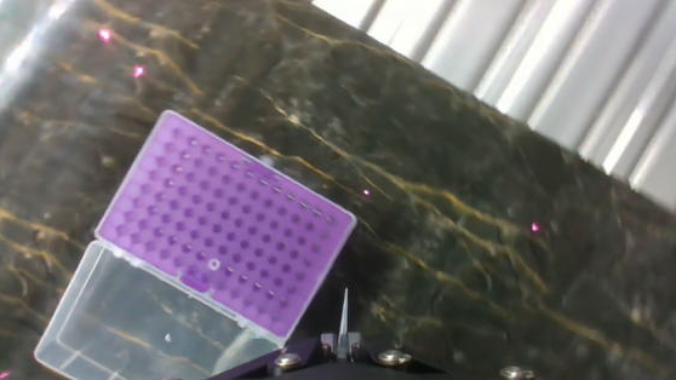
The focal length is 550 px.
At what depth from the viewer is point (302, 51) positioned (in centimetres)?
35.6

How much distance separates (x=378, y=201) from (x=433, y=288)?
68mm

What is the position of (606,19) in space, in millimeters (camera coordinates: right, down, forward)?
(178, -113, 362)

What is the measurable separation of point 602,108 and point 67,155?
0.348m

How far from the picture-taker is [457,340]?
35.9cm

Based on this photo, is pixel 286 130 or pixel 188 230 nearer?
pixel 188 230

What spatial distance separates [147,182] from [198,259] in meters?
0.052

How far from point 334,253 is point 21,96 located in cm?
22.3

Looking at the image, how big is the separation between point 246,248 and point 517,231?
0.177 meters

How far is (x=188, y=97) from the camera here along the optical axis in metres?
0.354

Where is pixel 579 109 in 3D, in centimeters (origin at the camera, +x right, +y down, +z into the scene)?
(16.0, -5.3, 36.1)

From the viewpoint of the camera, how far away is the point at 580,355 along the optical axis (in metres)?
0.361

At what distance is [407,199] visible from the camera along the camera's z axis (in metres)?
0.357

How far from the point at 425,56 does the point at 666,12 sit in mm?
165

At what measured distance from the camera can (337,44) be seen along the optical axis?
35.6 cm

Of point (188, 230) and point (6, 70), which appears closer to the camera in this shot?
point (188, 230)

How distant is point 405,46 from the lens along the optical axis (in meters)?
0.358

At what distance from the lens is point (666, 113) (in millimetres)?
362

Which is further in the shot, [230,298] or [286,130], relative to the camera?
[286,130]

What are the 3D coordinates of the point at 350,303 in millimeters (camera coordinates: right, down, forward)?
(8, 74, 357)

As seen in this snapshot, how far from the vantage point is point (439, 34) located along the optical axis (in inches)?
14.15
